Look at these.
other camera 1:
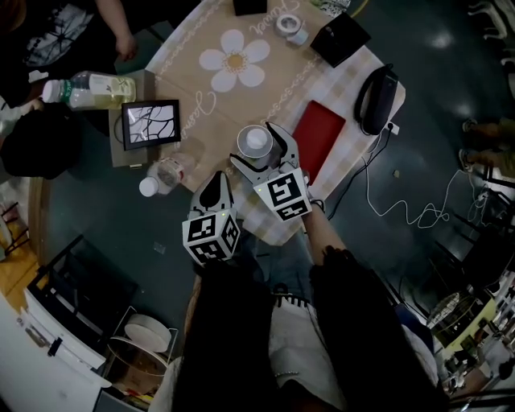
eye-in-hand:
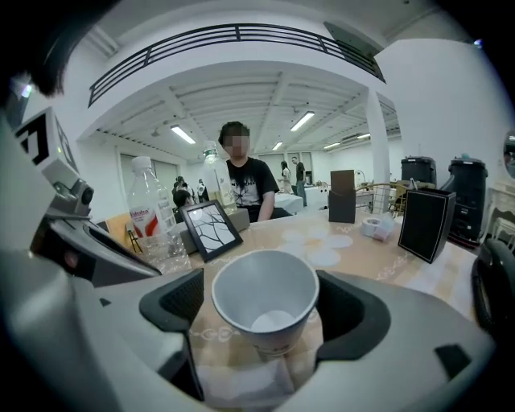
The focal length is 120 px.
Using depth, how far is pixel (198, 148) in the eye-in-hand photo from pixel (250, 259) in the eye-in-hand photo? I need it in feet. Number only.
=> 16.4
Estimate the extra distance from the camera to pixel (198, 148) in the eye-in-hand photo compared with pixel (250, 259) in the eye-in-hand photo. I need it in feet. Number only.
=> 12.7
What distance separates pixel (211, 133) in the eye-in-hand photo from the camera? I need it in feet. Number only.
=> 10.4
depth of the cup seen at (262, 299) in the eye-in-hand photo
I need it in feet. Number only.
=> 0.3
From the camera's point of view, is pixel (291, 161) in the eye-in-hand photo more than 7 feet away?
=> Yes
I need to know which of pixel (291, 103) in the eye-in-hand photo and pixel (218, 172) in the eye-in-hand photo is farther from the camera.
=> pixel (291, 103) in the eye-in-hand photo
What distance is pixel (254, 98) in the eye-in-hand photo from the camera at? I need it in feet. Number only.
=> 6.4
